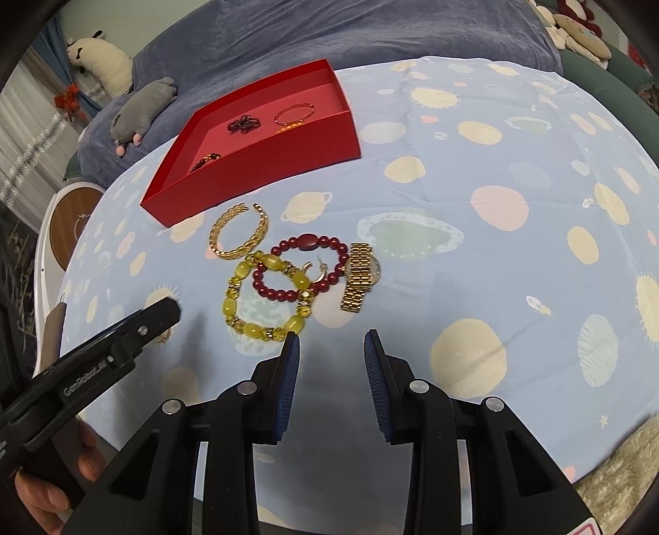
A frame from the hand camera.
**Rotating the picture 90 degrees counterclockwise, which would sit farther left, the gold watch or the dark beaded bow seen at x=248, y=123?
[A] the dark beaded bow
[B] the gold watch**
A

**Should a gripper that must stay clear of the gold watch avoid moving left from the dark beaded bow, as seen by the camera?
[A] yes
[B] no**
B

**Turning the picture a quarter turn clockwise, is the gold watch then above or below the dark beaded bow?
[A] below
[B] above**
A

**With one ping from a sonar on the camera, would it pick up the echo off the dark beaded bow after the one off the gold watch?
[A] no
[B] yes**
B

